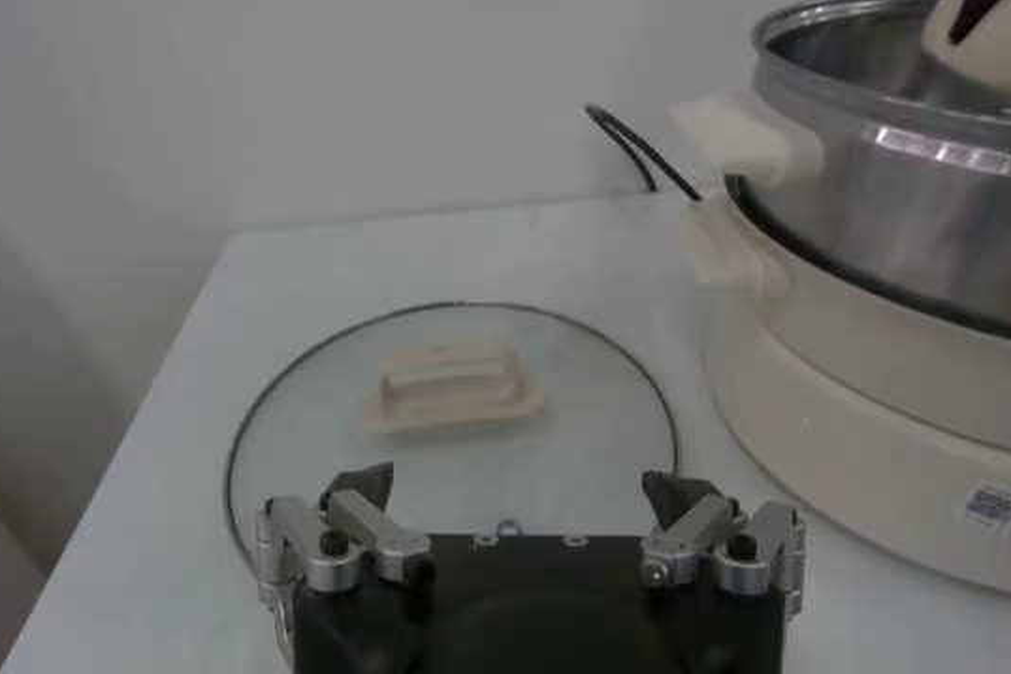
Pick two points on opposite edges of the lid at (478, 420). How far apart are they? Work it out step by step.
Physical size ≈ 27.7 cm
Endpoints: (241, 428), (670, 414)
Size in pixels = √((670 − 241)² + (428 − 414)²) = 429 px
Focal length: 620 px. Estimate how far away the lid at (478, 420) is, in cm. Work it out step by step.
Depth = focal length × physical size ÷ size in pixels = 620 × 27.7 ÷ 429 = 40.0 cm
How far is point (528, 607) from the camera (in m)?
0.14
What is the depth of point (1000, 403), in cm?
23.8
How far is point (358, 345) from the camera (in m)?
0.46
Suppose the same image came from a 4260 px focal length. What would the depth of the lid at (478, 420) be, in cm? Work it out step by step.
Depth = focal length × physical size ÷ size in pixels = 4260 × 27.7 ÷ 429 = 275.1 cm
